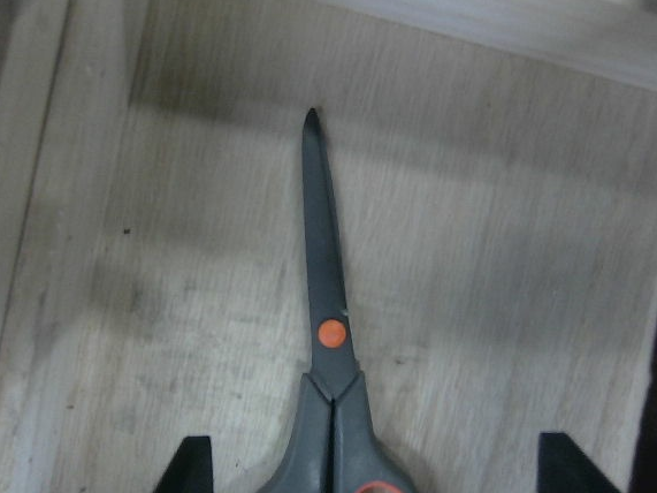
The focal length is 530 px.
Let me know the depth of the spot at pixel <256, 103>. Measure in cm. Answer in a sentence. The spot at pixel <256, 103> is at a depth of 19 cm.
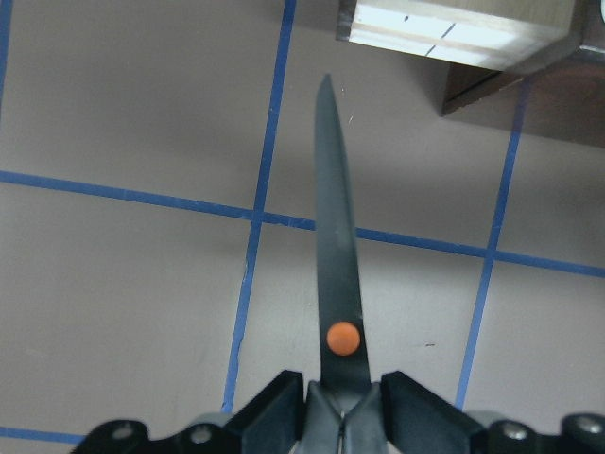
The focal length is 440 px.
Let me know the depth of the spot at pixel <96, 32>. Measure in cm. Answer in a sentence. The spot at pixel <96, 32> is at a depth of 38 cm.
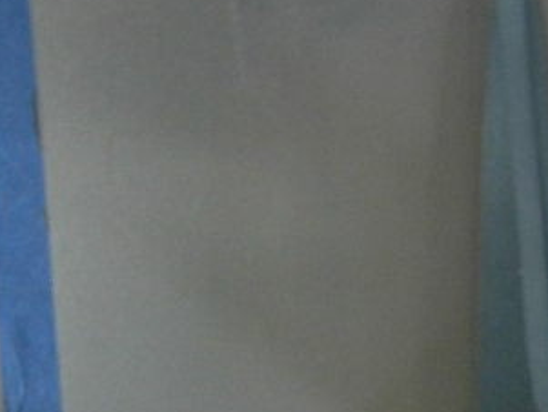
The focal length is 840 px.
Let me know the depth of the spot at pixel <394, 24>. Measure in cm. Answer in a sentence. The spot at pixel <394, 24> is at a depth of 14 cm.
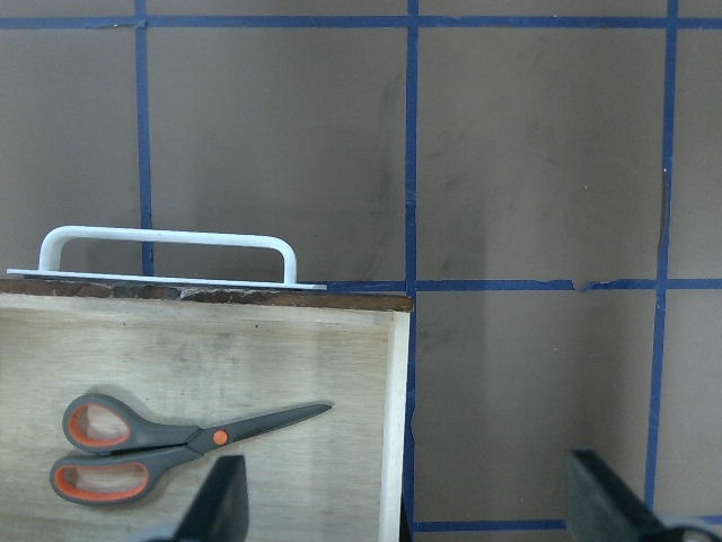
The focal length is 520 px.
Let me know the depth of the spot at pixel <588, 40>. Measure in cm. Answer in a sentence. The spot at pixel <588, 40> is at a depth of 47 cm.
